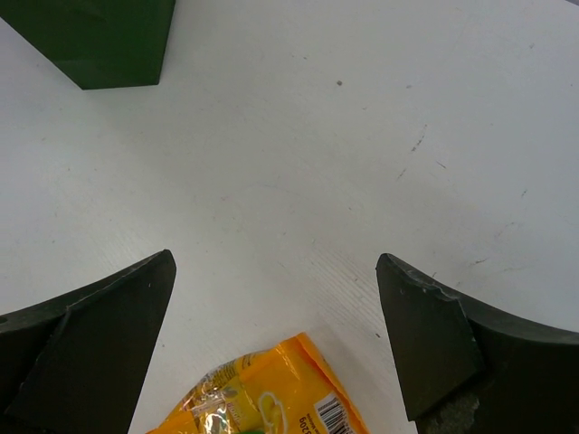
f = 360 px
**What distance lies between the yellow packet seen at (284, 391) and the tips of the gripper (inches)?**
5.4

